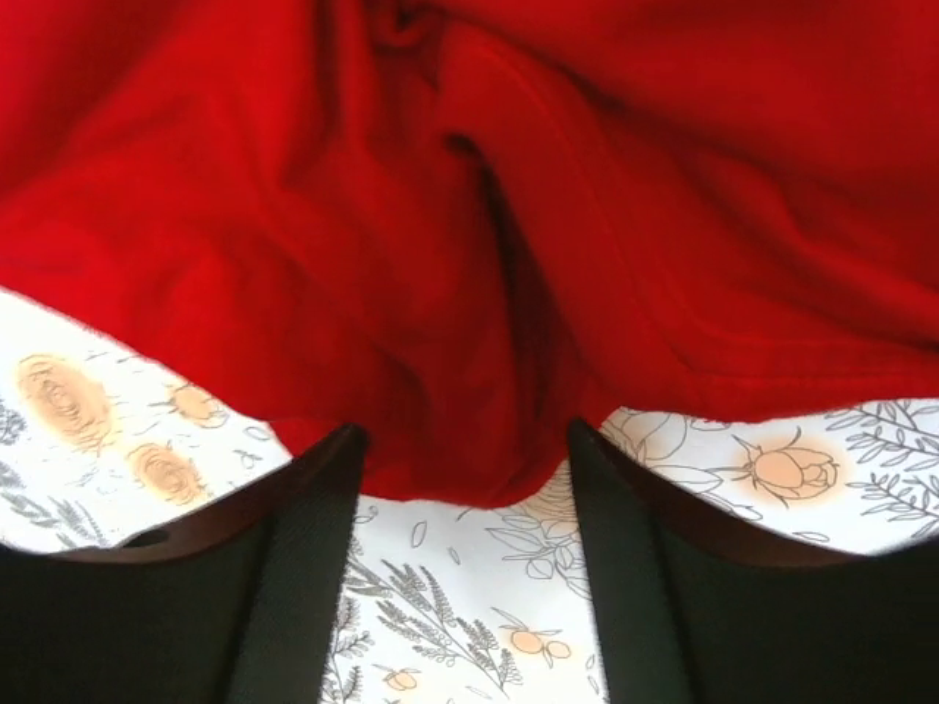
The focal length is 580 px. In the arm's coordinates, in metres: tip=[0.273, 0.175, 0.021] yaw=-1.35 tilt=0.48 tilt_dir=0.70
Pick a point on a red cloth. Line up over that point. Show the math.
Red cloth: pixel (223, 248)
Spot straight below the gripper: (464, 432)
Error right in the image ≈ -0.043 m
Error up in the image ≈ 0.053 m
Image right, in the arm's axes = (cos(yaw), sin(yaw)) = (cos(-1.35), sin(-1.35)) = (0.219, -0.976)
Image up, in the arm's axes = (-sin(yaw), cos(yaw)) = (0.976, 0.219)
Move = error right × image right + error up × image up = -0.043 × (0.219, -0.976) + 0.053 × (0.976, 0.219) = (0.042, 0.054) m
New position = tip + move = (0.273, 0.175) + (0.042, 0.054) = (0.315, 0.229) m
Distance to move = √(0.042² + 0.054²) = 0.068 m
Lined up to begin with (within 0.02 m)? 0.068 ≥ 0.02, so no
